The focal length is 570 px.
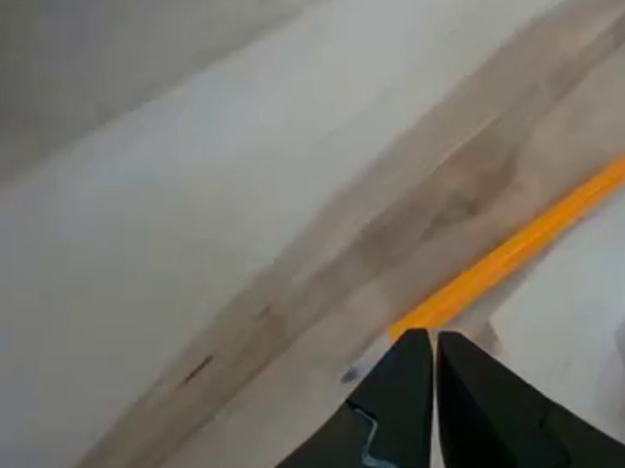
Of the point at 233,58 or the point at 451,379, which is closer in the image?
the point at 451,379

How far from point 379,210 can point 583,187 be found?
0.260 feet

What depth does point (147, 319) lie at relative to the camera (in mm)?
109

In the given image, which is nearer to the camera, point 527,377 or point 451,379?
point 451,379

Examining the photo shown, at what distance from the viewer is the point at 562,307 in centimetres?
17.2

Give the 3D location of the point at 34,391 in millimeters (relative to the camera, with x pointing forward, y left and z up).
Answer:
(101, 46, -27)

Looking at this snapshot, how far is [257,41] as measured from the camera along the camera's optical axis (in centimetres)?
11.6

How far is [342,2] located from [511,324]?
9.9 cm

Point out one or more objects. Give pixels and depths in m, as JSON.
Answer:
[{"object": "pencil", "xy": [573, 206], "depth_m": 0.167}]

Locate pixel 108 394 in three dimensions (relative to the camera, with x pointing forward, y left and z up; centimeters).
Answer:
(10.6, 3.6, -2.9)

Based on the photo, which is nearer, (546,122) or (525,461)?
(525,461)

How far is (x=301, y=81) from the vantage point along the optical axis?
0.122m

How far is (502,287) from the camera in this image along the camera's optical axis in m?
0.158

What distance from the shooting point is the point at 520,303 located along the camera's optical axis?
0.530 ft

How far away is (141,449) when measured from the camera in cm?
11.0

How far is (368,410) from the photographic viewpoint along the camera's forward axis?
7.1 cm

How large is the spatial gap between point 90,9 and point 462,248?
0.325 feet

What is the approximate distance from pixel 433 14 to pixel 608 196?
0.298 feet
